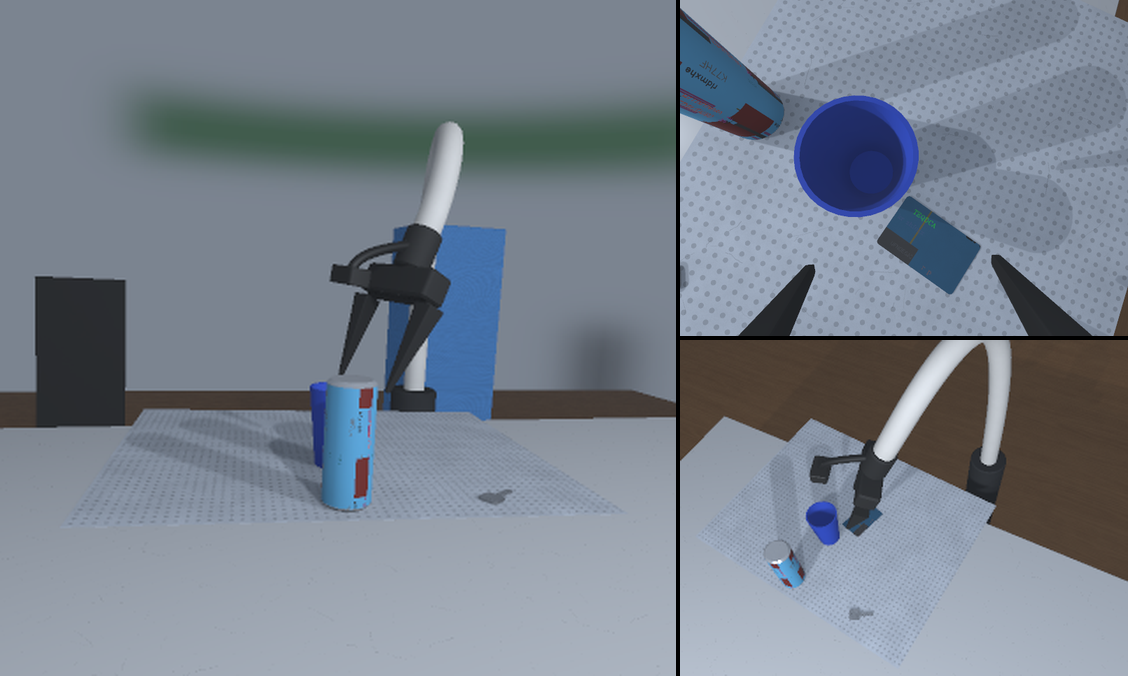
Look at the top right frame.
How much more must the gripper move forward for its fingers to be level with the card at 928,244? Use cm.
8.2 cm
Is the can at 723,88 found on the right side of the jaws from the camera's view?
No
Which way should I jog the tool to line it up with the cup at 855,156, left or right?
Left
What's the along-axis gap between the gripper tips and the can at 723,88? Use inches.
2.0 in
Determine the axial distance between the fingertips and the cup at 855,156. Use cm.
10.9 cm
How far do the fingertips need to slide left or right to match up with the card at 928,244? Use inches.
1.0 in to the right
